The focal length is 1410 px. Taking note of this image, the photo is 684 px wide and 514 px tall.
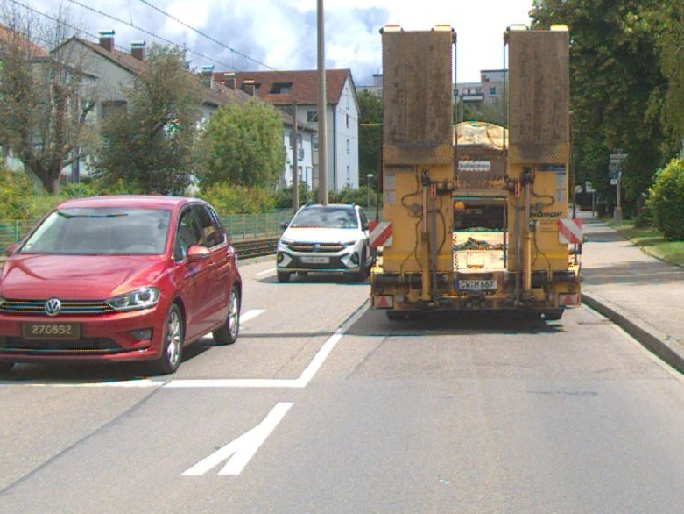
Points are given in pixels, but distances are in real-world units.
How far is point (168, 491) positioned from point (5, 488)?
0.99 m

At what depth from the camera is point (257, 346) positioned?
53.1ft

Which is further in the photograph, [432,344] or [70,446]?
[432,344]

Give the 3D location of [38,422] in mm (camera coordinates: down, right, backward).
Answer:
(1144, -2209, -10716)

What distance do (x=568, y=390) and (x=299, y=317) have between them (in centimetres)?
875

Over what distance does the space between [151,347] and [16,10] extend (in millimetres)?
44189

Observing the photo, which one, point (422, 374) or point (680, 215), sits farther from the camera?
point (680, 215)

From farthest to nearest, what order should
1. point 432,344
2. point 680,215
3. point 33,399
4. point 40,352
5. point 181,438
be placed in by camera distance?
point 680,215, point 432,344, point 40,352, point 33,399, point 181,438

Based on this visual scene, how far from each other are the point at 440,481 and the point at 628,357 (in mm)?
6848

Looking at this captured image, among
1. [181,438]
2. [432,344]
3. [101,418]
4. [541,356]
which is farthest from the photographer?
[432,344]

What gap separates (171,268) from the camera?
1366 centimetres

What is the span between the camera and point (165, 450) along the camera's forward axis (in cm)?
935

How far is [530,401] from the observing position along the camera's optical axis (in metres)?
11.6

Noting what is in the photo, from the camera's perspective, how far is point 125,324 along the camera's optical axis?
12991 millimetres

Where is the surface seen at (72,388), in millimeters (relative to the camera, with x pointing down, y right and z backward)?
(1081, -2336, -12714)

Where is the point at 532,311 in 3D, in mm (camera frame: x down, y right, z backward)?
(606, 2213, -16324)

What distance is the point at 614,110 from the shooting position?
61869 mm

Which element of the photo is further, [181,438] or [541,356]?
[541,356]

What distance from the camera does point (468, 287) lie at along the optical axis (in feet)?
54.7

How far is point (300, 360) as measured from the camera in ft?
48.0

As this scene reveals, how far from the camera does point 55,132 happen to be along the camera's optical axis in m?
53.1

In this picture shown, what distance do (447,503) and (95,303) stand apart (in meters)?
6.28

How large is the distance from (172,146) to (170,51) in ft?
14.2
